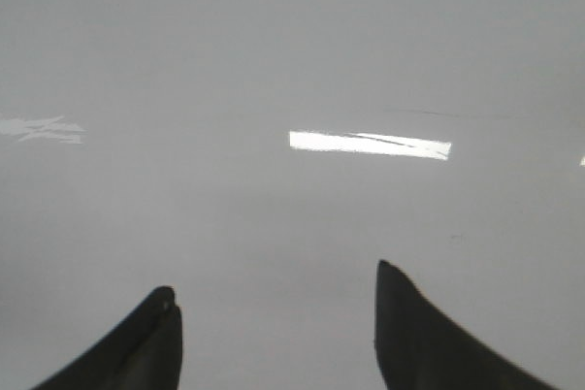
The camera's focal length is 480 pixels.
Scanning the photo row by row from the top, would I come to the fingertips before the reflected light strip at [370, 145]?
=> No.
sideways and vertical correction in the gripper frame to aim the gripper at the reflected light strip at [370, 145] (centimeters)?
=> 7.6 cm right; 3.4 cm down.
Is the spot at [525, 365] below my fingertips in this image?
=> Yes.
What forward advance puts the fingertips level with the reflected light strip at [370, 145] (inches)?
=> 11.0 in.
